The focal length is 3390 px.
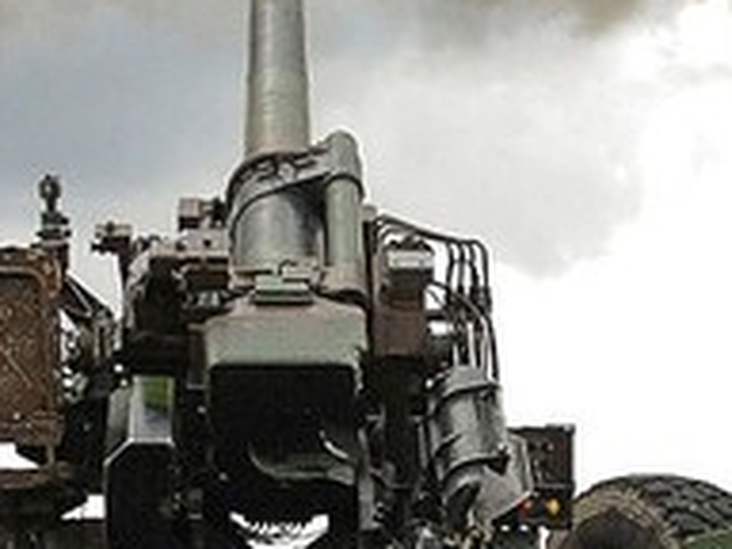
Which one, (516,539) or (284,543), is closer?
(284,543)

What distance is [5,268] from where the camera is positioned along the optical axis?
34.6 feet

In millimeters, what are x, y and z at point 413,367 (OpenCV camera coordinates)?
(131, 259, 9430)

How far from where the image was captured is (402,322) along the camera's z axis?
941cm

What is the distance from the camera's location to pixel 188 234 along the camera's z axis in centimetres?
1043

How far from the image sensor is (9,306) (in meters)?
10.5

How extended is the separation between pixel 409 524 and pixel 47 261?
1.58 metres

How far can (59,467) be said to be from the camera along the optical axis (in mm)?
10833

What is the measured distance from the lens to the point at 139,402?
9.54 meters

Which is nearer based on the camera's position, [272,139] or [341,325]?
[341,325]

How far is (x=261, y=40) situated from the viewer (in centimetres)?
1187

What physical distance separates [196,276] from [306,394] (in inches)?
18.1

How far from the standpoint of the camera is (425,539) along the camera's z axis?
32.8 ft

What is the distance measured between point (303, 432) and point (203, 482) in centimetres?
43

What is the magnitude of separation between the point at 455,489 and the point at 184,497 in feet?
2.69

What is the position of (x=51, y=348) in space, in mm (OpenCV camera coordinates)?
(-975, 230, 10487)

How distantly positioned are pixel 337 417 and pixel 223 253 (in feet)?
1.87

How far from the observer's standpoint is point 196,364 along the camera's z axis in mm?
9250

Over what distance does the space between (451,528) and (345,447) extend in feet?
2.27

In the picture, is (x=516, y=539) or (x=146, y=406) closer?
(x=146, y=406)

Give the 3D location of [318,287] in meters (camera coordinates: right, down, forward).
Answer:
(-0.13, 0.04, 9.45)
